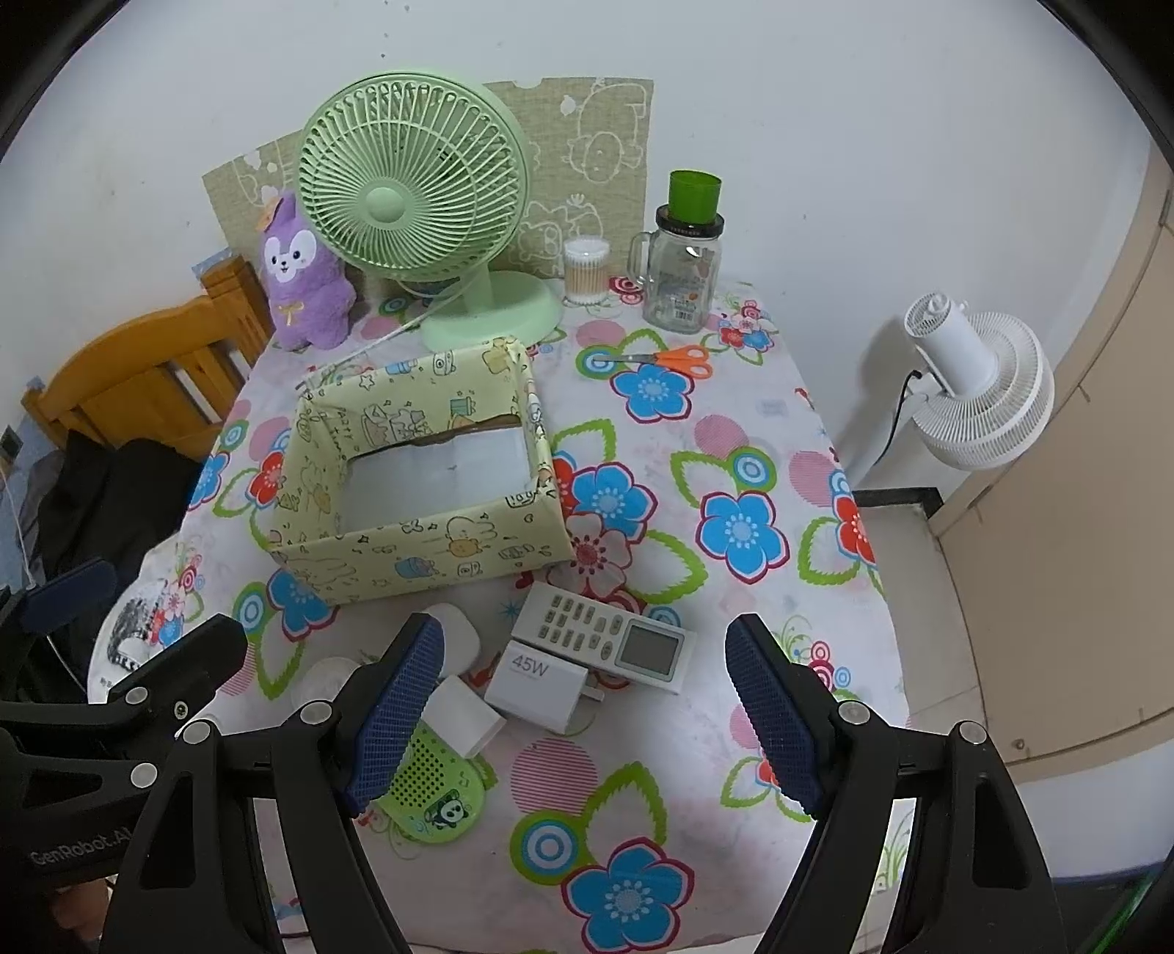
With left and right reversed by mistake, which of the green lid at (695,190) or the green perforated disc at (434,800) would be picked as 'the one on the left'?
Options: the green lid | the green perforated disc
the green lid
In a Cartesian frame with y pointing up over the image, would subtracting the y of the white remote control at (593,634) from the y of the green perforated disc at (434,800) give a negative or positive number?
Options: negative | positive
negative
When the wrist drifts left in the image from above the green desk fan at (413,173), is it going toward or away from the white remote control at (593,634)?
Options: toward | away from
away from
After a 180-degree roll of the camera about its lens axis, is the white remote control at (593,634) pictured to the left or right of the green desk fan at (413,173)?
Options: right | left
left
